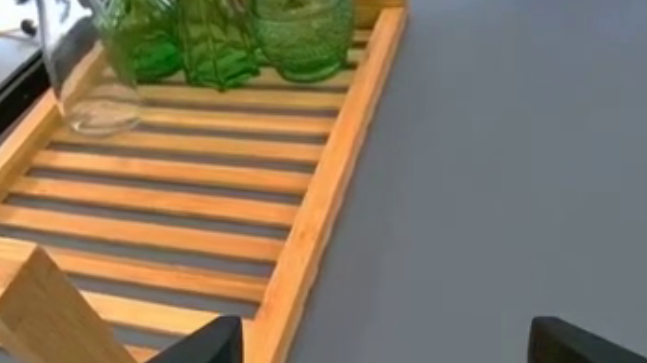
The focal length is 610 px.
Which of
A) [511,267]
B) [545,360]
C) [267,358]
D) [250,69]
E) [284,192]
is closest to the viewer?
[545,360]

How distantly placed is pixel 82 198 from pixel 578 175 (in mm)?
307

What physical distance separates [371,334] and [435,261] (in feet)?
0.177

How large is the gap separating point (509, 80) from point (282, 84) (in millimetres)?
160

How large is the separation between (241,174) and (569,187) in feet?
0.644

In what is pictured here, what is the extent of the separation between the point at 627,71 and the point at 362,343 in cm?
26.1

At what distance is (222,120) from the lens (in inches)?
16.94

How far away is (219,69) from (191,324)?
0.698 feet

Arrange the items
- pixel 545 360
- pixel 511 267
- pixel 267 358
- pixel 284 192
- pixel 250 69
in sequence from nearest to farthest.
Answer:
pixel 545 360, pixel 267 358, pixel 511 267, pixel 284 192, pixel 250 69

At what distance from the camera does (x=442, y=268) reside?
31.3 cm

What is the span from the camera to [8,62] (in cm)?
55.1

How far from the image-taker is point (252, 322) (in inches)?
11.28

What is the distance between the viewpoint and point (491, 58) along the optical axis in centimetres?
43.3

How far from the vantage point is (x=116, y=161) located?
0.417 m

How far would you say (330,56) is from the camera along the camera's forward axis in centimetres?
43.0

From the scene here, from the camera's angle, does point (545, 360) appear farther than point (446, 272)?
No

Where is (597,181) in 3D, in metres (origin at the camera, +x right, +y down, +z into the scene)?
(0.154, 0.000, 0.338)

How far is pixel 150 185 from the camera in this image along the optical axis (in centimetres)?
39.7

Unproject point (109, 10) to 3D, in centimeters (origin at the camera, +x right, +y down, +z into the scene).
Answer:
(-16.0, -12.7, 46.3)

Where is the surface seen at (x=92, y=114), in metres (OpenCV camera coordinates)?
(-0.166, -0.047, 0.439)

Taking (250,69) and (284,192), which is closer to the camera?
(284,192)

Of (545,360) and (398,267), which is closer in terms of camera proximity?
(545,360)

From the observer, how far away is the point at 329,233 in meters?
0.334
